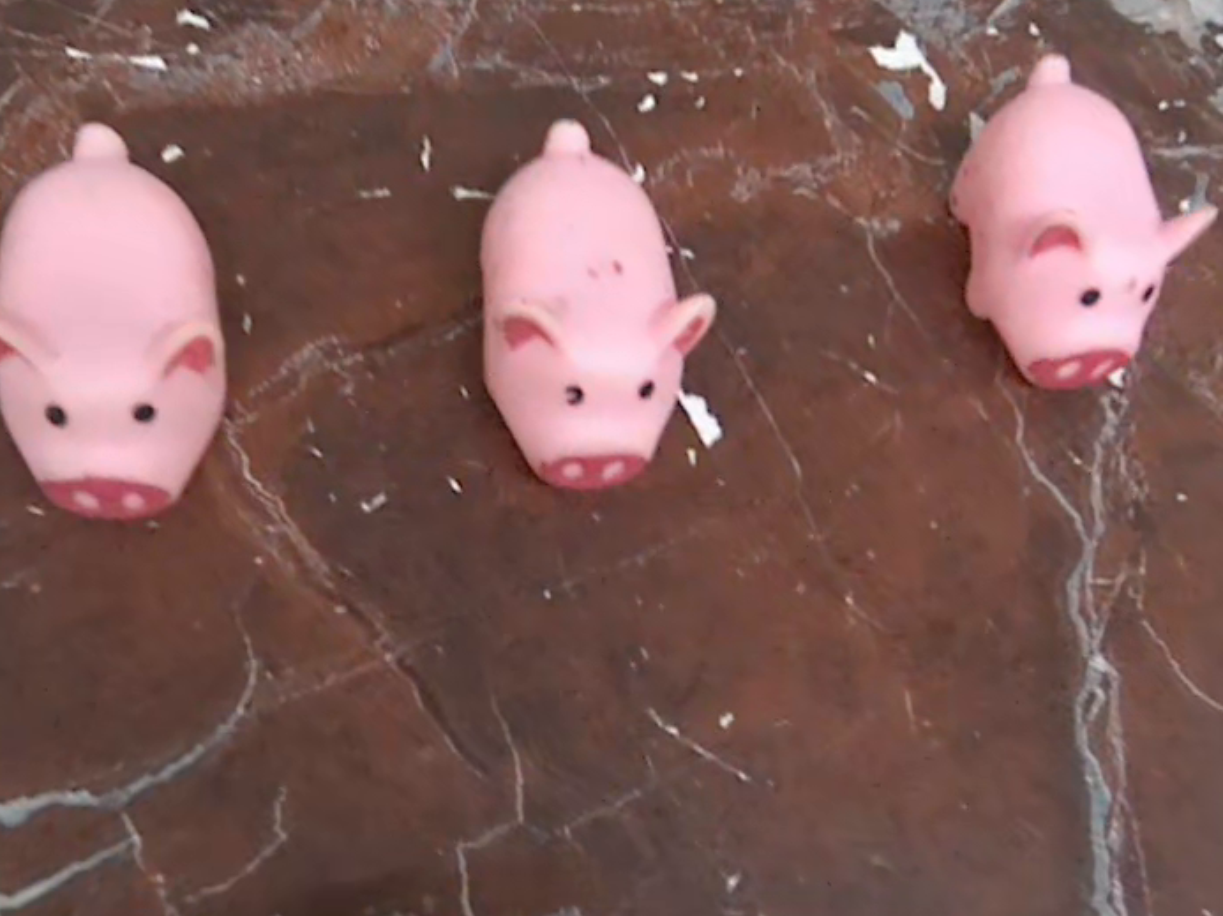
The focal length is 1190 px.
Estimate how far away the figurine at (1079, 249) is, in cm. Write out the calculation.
Actual span ~ 4.0 cm
Opposite edges: (969, 151), (1150, 312)
Apparent span = sqrt((1150 - 969)**2 + (312 - 151)**2) = 242 px
Distance from the camera = focal length * actual span / apparent span = 1190 * 4.0 / 242 = 19.7 cm
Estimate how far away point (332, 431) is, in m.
0.190
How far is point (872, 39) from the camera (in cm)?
23.2
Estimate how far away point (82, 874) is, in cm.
16.6
